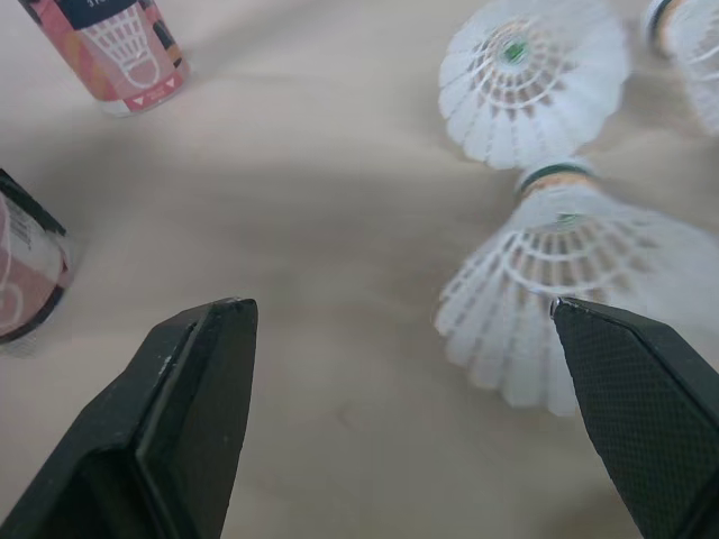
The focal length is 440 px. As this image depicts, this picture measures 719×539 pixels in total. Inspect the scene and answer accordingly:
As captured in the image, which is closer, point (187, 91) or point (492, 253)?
point (492, 253)

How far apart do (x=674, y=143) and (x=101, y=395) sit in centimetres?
18.9

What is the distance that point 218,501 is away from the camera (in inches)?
2.74

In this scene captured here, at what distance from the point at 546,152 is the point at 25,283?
212 millimetres

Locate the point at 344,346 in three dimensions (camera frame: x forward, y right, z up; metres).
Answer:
(0.132, -0.005, -0.023)

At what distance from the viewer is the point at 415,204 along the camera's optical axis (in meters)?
0.167

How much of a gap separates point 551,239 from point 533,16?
100 mm

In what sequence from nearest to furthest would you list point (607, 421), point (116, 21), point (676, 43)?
1. point (607, 421)
2. point (676, 43)
3. point (116, 21)

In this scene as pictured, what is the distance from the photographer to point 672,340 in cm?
7.1

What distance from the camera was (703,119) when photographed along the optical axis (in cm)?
15.1

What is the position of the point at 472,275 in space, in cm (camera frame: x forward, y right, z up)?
(13.8, 3.5, -0.2)

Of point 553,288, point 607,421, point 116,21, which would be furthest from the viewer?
point 116,21

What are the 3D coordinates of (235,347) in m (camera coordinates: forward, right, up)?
(0.083, -0.024, -0.015)

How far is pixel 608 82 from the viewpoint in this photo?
16.9 centimetres

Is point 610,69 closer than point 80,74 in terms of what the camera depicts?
Yes

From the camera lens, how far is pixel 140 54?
0.895ft

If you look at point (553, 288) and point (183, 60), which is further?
point (183, 60)

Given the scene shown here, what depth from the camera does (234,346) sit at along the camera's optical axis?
83 millimetres

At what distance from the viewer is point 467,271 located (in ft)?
0.467

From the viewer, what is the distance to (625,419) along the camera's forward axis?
74mm

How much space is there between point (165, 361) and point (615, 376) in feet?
0.247

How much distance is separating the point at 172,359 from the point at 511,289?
95 millimetres

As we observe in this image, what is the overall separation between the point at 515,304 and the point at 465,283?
0.058ft
